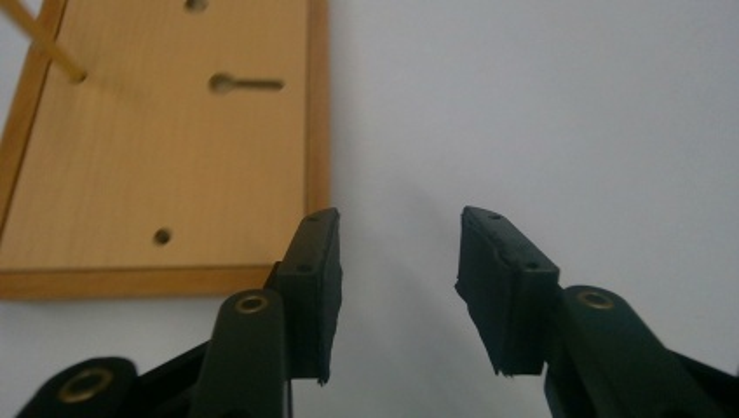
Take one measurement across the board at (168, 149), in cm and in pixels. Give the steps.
Actual span ≈ 11.6 cm
Opposite edges: (25, 149), (326, 149)
Apparent span = 326 - 25 = 301 px
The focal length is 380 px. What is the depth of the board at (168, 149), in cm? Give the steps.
Depth = focal length * actual span / apparent span = 380 * 11.6 / 301 = 14.6 cm
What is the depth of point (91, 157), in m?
0.15
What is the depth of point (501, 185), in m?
0.18
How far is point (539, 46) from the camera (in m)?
0.22
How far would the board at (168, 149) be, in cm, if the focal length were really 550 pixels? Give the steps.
Depth = focal length * actual span / apparent span = 550 * 11.6 / 301 = 21.2 cm
